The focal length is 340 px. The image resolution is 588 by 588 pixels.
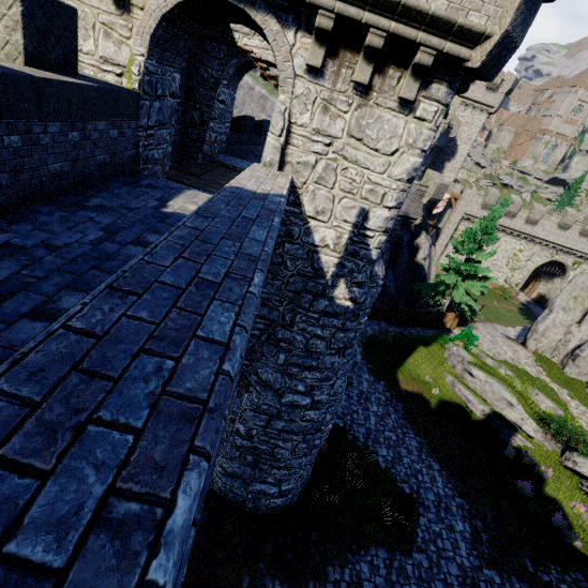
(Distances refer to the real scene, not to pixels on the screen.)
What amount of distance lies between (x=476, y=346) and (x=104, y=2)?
1014 inches

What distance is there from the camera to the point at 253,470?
1174 centimetres

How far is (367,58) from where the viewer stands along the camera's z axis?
7019 mm

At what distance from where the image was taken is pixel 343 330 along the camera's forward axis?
982 cm

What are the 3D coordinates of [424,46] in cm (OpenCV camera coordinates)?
(240, -458, 672)

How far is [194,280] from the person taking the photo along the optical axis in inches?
97.2

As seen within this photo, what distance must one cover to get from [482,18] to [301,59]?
3.25m

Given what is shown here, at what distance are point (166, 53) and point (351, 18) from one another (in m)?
4.22

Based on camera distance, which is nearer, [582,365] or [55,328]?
[55,328]

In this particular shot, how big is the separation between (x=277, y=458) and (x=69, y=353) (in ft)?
36.6

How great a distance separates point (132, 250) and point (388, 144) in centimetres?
591

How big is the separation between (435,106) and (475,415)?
18840 millimetres

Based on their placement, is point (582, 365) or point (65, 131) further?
point (582, 365)

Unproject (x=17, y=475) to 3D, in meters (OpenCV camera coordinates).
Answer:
(-0.89, 0.58, 1.03)

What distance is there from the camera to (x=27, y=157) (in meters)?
4.68

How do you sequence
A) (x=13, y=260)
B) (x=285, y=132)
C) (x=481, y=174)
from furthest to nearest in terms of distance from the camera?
1. (x=481, y=174)
2. (x=285, y=132)
3. (x=13, y=260)

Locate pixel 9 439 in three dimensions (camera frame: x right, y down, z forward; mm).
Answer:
(-987, 505, 1114)

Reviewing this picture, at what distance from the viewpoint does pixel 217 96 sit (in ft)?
46.8

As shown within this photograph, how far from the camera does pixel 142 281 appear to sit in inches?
88.3

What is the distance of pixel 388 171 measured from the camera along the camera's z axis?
8040 millimetres

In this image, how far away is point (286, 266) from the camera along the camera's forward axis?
914 cm

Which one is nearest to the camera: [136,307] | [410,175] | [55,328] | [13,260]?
[55,328]

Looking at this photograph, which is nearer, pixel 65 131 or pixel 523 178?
pixel 65 131
